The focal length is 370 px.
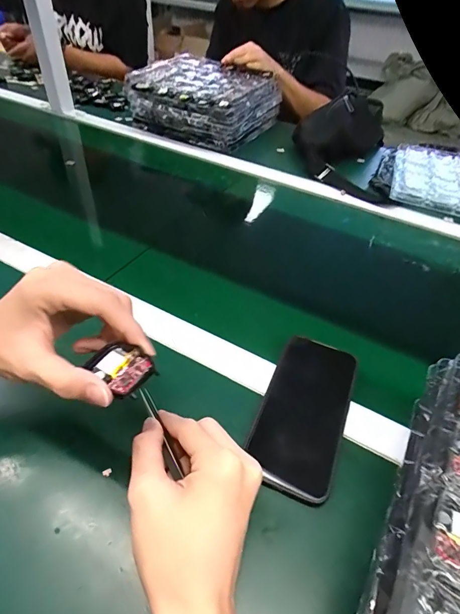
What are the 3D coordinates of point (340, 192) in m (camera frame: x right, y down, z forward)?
(0.206, -0.214, 0.687)

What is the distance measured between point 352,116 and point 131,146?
1.620 feet

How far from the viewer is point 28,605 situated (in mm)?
251

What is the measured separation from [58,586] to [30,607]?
0.019 meters

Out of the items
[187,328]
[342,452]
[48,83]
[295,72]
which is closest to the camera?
[342,452]

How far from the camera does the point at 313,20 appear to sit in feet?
3.311

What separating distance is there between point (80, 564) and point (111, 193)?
0.985m

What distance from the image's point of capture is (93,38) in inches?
43.25

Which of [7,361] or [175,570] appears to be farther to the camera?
[7,361]

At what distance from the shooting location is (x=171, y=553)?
217 millimetres

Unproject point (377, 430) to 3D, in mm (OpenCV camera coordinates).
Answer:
(142, 118, 352)

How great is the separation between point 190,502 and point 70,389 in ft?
0.339

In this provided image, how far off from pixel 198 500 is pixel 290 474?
0.107m

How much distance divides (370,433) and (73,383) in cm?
26.9

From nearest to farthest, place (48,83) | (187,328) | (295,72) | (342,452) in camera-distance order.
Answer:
(342,452), (187,328), (48,83), (295,72)

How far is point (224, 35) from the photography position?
1.040 m

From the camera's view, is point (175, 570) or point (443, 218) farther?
point (443, 218)

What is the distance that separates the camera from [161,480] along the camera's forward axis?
0.247 m

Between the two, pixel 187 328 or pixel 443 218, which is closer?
pixel 187 328

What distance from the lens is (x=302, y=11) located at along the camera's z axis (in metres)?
0.992

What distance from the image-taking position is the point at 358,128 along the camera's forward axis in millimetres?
786

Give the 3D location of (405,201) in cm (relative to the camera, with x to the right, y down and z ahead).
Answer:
(30.6, -18.4, 64.1)

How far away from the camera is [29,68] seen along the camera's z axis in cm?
114.1
